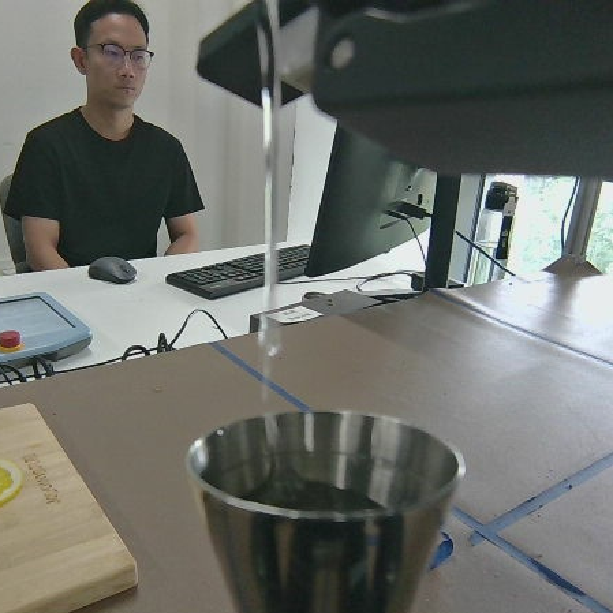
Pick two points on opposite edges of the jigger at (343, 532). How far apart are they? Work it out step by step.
Actual size ~ 6.6 cm
Endpoints: (208, 532), (440, 532)
Size in the image = 440 - 208 = 232 px
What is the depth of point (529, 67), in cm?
7.4
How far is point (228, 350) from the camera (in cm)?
74.9
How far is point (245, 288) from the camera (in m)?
1.28
